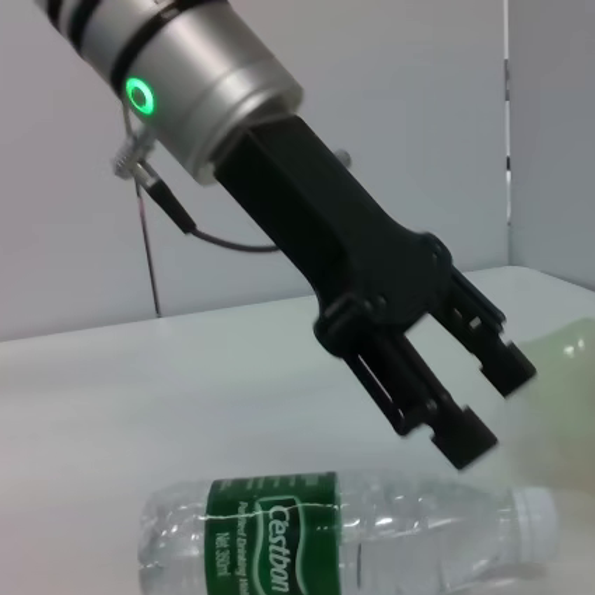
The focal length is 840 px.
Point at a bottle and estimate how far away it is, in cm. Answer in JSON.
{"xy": [336, 545], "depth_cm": 34.5}
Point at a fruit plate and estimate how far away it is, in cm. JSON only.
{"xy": [571, 441], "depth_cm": 44.4}
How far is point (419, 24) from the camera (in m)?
0.87
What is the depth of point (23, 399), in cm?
64.7
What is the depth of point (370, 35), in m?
0.85
